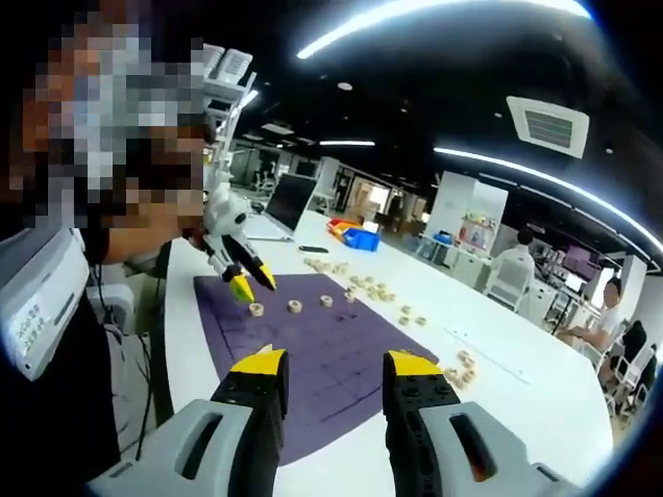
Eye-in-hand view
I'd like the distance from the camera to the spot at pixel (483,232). 3.229 metres.
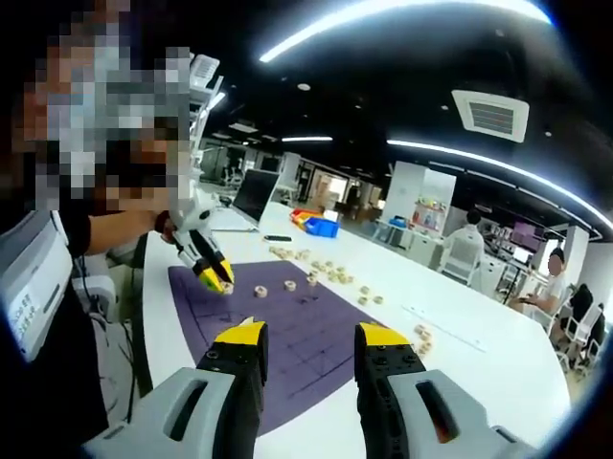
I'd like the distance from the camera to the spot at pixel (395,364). 0.061 metres.
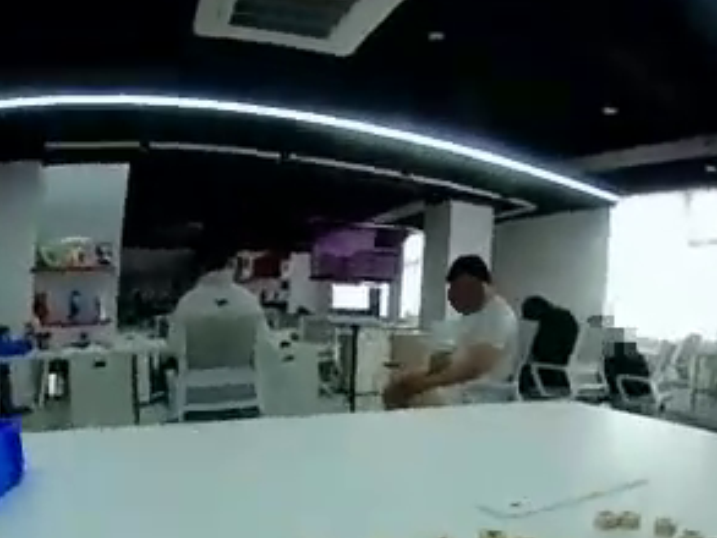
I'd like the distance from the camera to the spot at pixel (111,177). 3.774 metres.
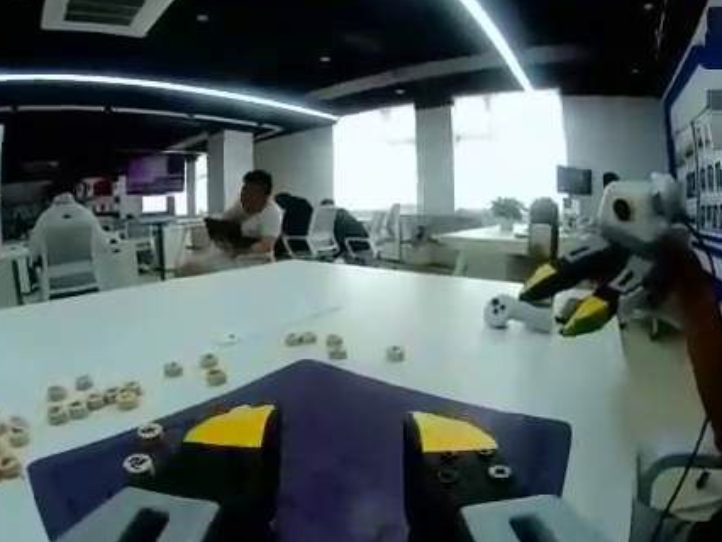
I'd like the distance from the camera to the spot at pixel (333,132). 5.800 metres.
